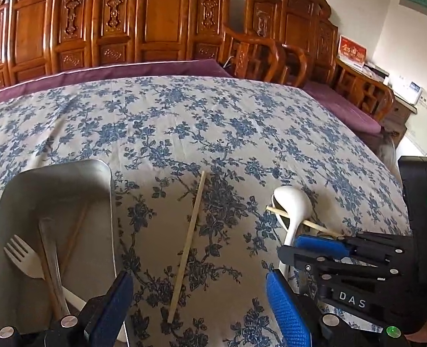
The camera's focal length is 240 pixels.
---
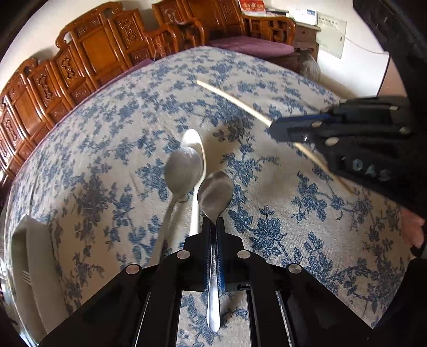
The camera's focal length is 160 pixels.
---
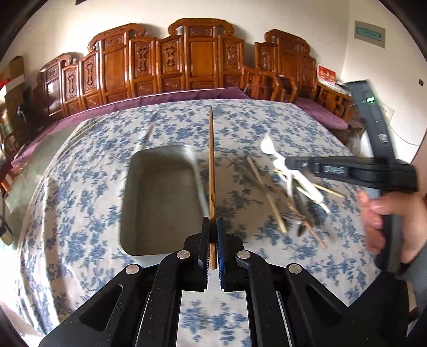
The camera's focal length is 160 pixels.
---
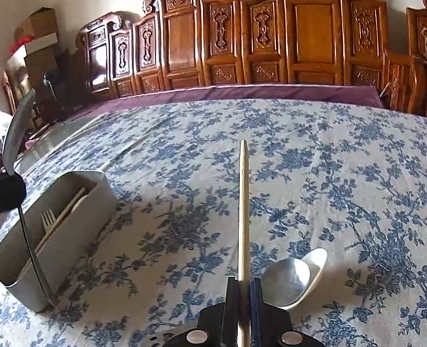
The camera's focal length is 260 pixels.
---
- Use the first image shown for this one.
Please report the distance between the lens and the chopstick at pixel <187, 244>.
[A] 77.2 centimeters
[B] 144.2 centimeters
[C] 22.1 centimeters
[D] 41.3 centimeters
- [C] 22.1 centimeters
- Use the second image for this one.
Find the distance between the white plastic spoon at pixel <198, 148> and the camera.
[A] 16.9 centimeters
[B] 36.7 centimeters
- [A] 16.9 centimeters
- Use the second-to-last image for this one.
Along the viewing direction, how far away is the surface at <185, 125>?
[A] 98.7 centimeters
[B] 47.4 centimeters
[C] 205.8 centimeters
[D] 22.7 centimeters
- [B] 47.4 centimeters
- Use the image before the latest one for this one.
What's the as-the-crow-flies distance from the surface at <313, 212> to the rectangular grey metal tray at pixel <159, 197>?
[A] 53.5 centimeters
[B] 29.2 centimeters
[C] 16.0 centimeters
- [B] 29.2 centimeters
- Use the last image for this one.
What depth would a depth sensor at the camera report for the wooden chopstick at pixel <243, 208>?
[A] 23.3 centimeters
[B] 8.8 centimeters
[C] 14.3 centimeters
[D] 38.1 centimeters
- [C] 14.3 centimeters
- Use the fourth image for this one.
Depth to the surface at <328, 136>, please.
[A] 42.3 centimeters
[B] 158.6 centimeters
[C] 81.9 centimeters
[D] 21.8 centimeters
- [A] 42.3 centimeters
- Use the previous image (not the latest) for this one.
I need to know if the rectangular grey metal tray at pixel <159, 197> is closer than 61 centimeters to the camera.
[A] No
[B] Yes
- [B] Yes
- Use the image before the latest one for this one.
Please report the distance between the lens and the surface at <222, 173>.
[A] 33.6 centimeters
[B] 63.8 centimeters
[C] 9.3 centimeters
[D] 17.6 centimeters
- [A] 33.6 centimeters
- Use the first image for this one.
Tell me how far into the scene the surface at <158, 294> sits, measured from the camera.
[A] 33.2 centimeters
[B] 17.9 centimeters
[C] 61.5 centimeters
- [B] 17.9 centimeters
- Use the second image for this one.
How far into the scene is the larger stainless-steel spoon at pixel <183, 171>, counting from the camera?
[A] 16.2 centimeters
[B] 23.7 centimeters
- [A] 16.2 centimeters
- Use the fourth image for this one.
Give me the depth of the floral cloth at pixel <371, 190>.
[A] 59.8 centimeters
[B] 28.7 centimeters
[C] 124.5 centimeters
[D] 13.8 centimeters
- [B] 28.7 centimeters
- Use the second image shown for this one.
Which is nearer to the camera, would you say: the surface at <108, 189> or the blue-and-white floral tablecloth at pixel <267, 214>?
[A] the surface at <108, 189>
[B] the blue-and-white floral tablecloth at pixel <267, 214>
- [B] the blue-and-white floral tablecloth at pixel <267, 214>
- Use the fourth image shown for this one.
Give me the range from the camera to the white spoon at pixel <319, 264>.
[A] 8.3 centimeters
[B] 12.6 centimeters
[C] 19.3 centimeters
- [C] 19.3 centimeters
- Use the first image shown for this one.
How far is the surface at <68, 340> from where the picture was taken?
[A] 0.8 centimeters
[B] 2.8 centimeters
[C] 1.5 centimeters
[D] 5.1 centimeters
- [D] 5.1 centimeters
